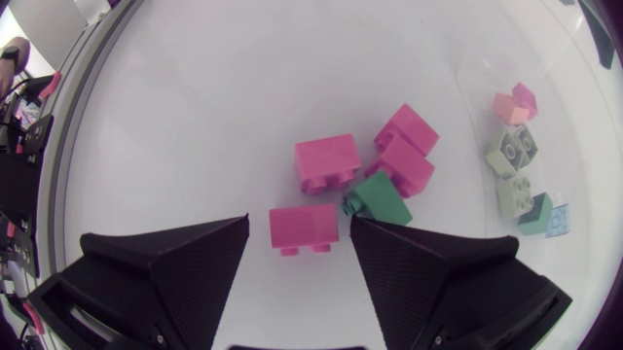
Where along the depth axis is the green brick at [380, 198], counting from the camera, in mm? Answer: about 108 millimetres
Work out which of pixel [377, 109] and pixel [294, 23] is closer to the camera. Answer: pixel [377, 109]
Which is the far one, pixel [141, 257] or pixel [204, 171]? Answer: pixel [204, 171]
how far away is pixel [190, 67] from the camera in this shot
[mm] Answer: about 166 millimetres
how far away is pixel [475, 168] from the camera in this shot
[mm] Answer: about 150 millimetres
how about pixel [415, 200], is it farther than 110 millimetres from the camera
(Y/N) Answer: Y
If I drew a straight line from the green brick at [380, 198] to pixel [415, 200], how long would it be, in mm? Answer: about 51 millimetres
